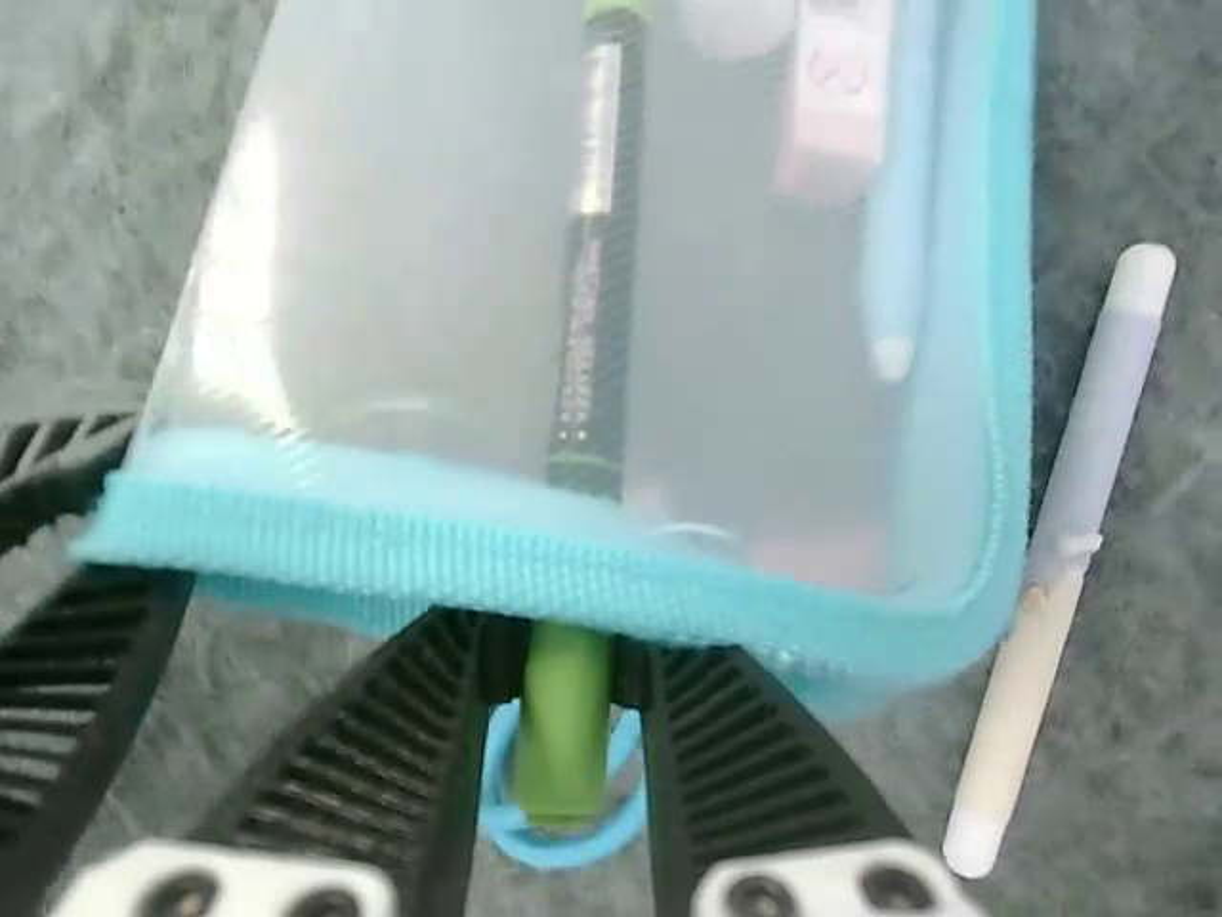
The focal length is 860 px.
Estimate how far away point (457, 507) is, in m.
0.120
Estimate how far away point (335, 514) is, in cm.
11.4
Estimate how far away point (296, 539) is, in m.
0.112
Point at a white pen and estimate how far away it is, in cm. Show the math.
Location: (1066, 539)
Endpoints: (966, 875), (1154, 245)
Apparent span = sqrt((1154 - 966)^2 + (875 - 245)^2) = 657 px
Physical span ≈ 14.6 cm
Depth = focal length * physical span / apparent span = 860 * 14.6 / 657 = 19.1 cm
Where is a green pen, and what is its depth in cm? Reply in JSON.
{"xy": [566, 692], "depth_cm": 11.4}
